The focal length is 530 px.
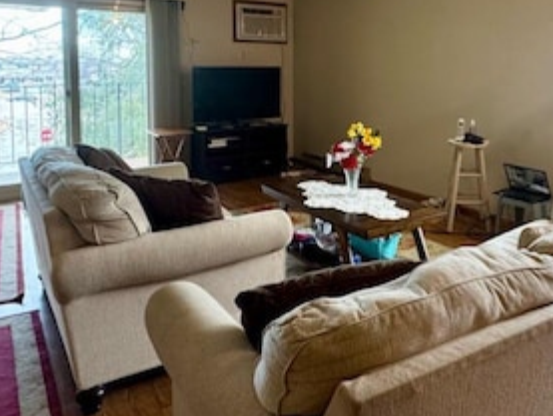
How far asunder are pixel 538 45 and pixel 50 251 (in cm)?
343

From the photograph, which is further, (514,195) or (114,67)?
(114,67)

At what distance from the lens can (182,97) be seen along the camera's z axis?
597cm

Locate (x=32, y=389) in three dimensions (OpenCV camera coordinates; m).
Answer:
(-0.92, 0.67, 2.45)

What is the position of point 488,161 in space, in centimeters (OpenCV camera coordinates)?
(180, -40, 424)

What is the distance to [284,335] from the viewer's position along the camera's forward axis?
3.50 ft

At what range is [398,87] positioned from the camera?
5.06m

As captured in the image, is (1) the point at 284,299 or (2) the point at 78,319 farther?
(2) the point at 78,319

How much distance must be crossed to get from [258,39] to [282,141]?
4.28 feet

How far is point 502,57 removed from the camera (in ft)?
12.8

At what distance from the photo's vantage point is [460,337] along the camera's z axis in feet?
3.59

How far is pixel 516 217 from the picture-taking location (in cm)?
392

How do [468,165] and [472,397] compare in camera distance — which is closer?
[472,397]

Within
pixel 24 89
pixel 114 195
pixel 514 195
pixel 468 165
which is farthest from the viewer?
pixel 24 89

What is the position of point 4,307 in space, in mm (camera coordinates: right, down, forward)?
(-1380, 463, 3209)

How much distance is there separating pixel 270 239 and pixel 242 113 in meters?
4.05

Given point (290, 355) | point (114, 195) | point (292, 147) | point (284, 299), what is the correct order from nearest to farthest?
point (290, 355) → point (284, 299) → point (114, 195) → point (292, 147)

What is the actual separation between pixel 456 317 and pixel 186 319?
0.73 meters

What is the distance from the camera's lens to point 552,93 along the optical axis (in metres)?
3.60

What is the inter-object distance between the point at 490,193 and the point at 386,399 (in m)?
3.71

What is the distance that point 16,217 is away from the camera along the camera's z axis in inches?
190

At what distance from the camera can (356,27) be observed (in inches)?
215

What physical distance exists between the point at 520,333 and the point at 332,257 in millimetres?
2247
